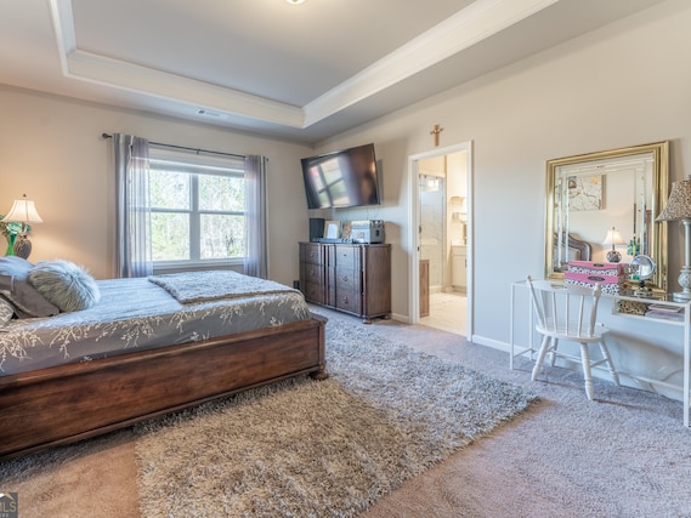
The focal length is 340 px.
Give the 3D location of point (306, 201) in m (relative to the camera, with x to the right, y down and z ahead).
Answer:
(-0.65, -0.93, 5.50)

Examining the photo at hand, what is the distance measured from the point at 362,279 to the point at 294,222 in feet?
5.95

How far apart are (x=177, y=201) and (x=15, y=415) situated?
337 cm

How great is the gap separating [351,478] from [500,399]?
4.07 feet

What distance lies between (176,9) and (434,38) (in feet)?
6.89

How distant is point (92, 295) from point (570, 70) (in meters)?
3.81

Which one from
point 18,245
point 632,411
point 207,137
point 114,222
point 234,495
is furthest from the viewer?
point 207,137

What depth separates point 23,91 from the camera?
3294 mm

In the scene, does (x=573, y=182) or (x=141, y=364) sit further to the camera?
(x=573, y=182)

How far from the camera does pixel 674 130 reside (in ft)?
7.61

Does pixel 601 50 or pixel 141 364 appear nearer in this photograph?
pixel 141 364

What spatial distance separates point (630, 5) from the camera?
7.65ft

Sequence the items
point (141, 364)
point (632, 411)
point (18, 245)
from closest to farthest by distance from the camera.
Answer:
1. point (141, 364)
2. point (632, 411)
3. point (18, 245)

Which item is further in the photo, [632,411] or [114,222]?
[114,222]

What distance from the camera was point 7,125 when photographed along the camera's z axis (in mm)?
3234

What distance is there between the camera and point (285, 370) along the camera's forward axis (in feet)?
7.67

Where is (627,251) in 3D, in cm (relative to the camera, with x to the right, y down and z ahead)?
(200, -5, 253)

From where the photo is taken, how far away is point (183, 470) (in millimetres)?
1495

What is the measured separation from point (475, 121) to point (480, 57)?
23.4 inches

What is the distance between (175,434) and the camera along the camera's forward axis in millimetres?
1758

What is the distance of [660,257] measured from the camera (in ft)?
7.75

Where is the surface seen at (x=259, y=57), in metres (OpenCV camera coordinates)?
(-0.85, -1.96, 3.26)

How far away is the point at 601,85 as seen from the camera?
2.60 meters
